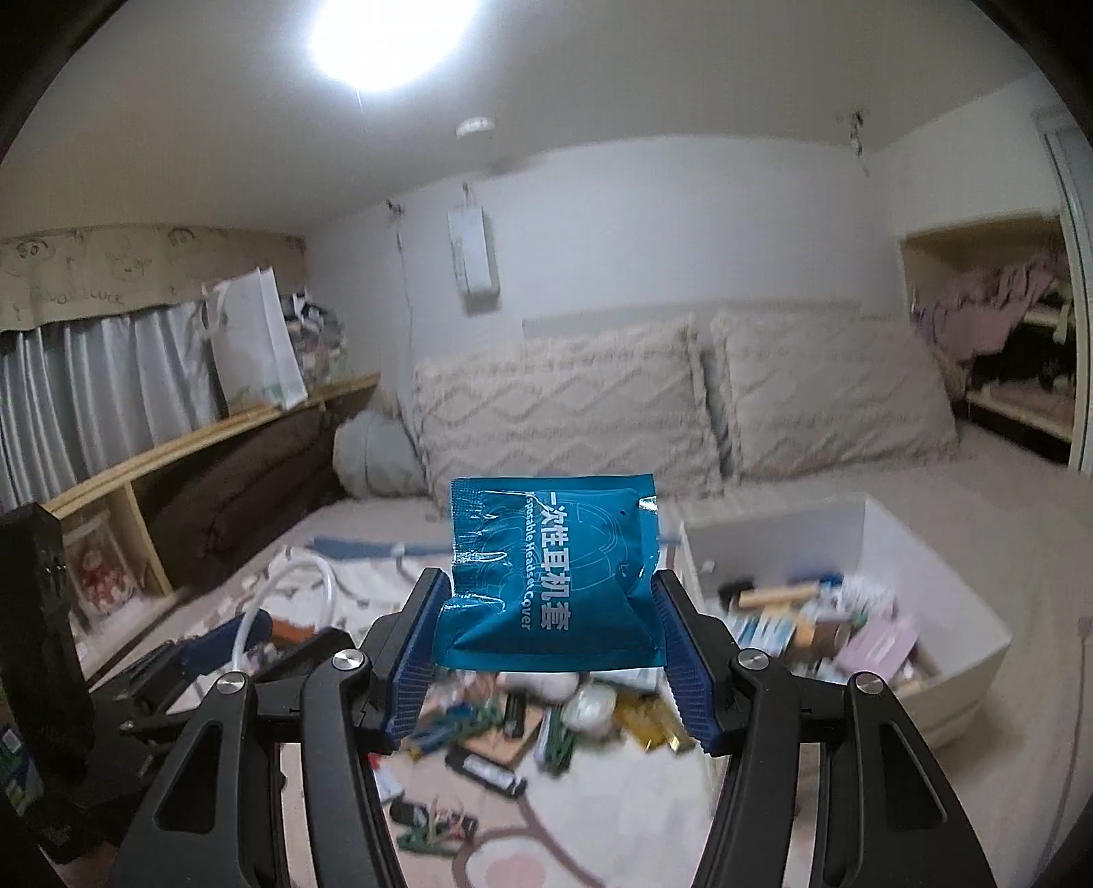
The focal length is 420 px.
Operator: Camera-to-blue foil packet near (x=554, y=574) range? In inches, please. A rough figure will do. Leave out the unit.
Robot: 4
Operator: Would you say the blue foil packet near (x=554, y=574) is wider than 0.94 in?
Robot: yes
Operator: What's the depth to the white box near (x=854, y=608)? In inches, please. A rough figure will do. Leave out the unit.
Robot: 15
